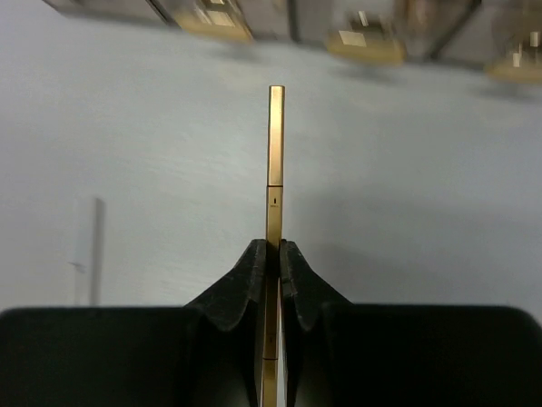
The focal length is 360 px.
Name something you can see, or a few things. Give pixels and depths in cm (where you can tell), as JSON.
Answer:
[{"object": "thin tan stick", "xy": [276, 154], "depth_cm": 13.7}, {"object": "clear smoky box", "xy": [294, 14]}]

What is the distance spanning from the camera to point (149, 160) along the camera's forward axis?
220 millimetres

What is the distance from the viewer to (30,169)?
0.749ft

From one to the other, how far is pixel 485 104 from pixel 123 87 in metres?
0.215

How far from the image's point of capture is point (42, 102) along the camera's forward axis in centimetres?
22.7

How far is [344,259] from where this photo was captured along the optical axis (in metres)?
0.208

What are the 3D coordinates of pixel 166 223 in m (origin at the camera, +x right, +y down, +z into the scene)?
(-0.064, 0.012, 0.219)

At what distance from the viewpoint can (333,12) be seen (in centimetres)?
17.5

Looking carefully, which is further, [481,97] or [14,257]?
[14,257]

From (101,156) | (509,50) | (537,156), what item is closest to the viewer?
(509,50)

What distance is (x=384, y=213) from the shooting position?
0.675ft

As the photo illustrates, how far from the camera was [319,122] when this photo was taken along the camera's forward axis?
0.209 metres

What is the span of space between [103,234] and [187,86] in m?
0.106

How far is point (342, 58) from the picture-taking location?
207mm

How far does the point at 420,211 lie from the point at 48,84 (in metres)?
0.243

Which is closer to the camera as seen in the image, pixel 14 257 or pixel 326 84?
pixel 326 84

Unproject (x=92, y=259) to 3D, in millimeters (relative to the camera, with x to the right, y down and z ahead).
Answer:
(-112, 35, 224)

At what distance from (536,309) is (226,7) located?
234 mm
